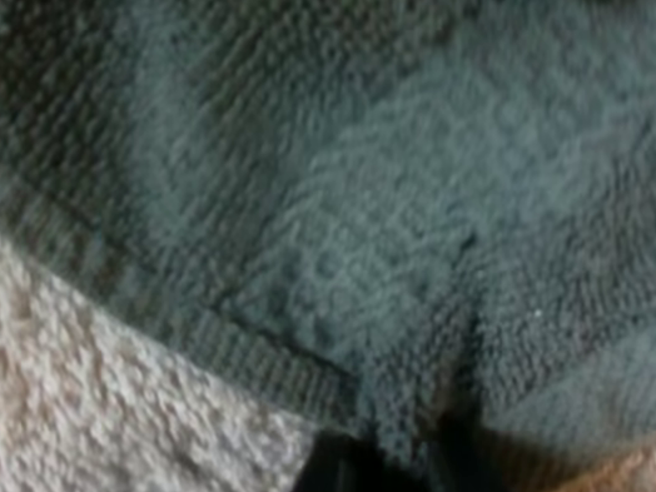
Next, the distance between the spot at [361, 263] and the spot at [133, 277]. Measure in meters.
~0.029 meters
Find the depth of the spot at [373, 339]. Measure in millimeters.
~99 millimeters
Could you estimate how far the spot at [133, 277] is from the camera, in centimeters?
~9.8 centimeters
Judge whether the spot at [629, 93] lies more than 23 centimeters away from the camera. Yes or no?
No
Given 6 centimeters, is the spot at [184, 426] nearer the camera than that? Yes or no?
No
